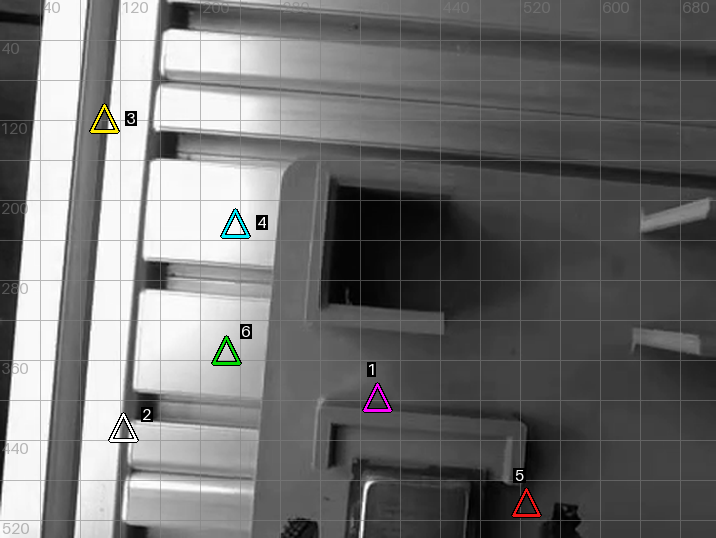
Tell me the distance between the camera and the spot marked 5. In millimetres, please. It's roughly 187 millimeters from the lens.
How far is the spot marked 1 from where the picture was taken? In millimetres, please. 189 millimeters.
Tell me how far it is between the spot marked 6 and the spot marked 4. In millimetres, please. roughly 38 millimeters
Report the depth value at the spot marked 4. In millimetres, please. The depth is 199 millimeters.
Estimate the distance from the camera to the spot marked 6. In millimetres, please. Close to 198 millimeters.
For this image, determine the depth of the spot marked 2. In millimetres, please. Close to 199 millimeters.
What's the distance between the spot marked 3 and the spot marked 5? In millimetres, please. I get 172 millimeters.
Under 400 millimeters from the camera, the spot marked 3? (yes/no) yes
